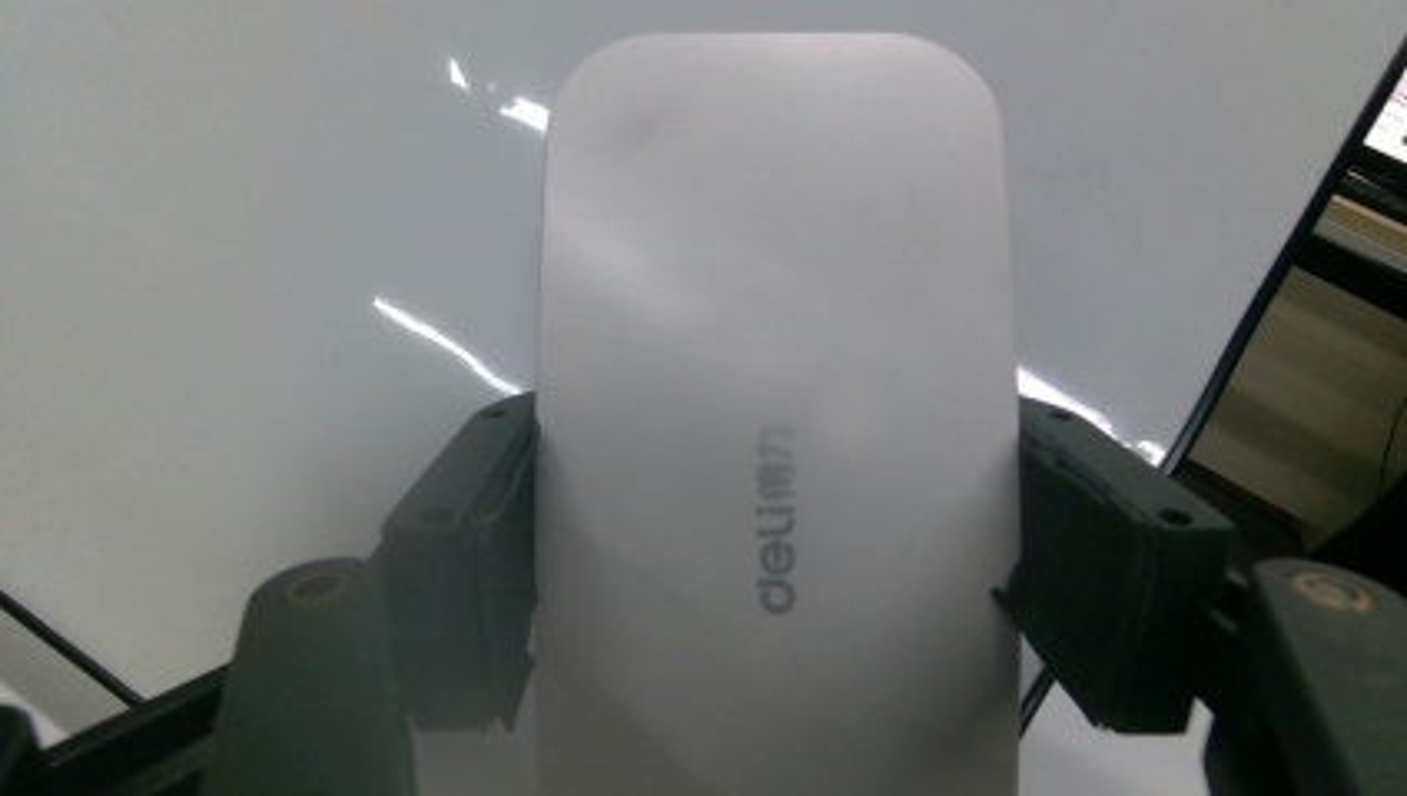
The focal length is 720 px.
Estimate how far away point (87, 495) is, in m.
0.163
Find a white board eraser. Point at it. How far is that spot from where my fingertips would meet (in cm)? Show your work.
Where the fingertips would meet: pixel (759, 439), depth ≈ 11.2 cm
White board eraser: pixel (778, 512), depth ≈ 8.6 cm
Ahead = object depth - fingertip depth = 8.6 - 11.2 = -2.6 cm
Right of the fingertips ≈ 0.0 cm
Down from the fingertips ≈ 0.7 cm
Distance = √(ahead² + right² + down²) = √((-2.6)² + 0.0² + 0.7²) = 2.7 cm
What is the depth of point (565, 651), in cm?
8.6
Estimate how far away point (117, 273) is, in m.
0.168
